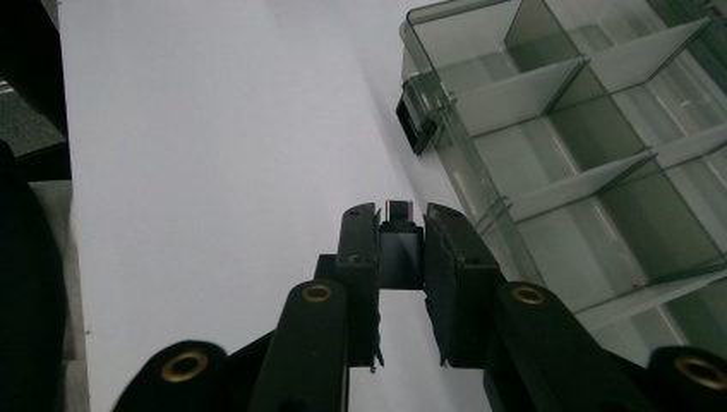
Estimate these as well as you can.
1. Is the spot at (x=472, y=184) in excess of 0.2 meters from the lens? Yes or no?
No.
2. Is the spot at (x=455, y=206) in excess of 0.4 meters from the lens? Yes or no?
No.
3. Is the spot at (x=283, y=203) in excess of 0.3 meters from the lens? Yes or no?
No.
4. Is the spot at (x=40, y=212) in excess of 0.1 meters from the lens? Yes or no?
Yes.
